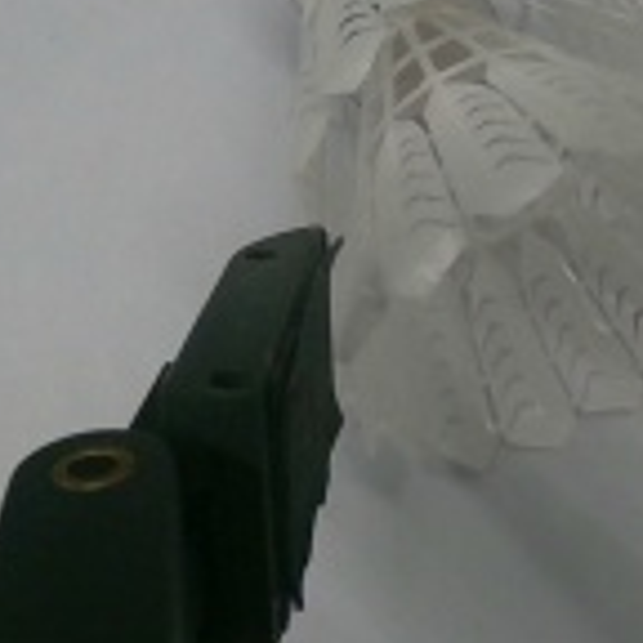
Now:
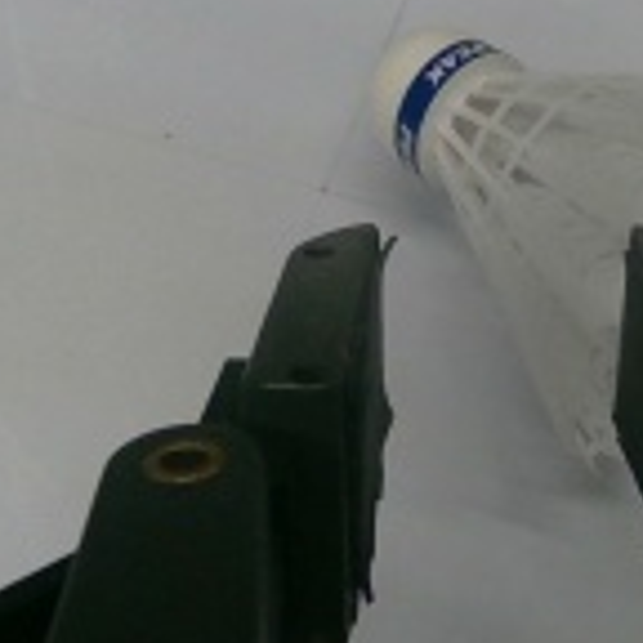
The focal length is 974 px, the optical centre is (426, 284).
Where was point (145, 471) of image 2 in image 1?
on the gripper
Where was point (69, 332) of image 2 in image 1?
out of view
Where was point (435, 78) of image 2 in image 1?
moved
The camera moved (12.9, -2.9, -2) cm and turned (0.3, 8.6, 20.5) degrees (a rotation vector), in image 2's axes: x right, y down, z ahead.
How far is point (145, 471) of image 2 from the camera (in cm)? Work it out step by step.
Same point in image 1: it moves with the camera, so can't triangulate
Estimated depth ~ 7.1 cm
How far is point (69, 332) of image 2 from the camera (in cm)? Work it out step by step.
Same point in image 1: out of view, so can't triangulate
Estimated depth ~ 17.8 cm
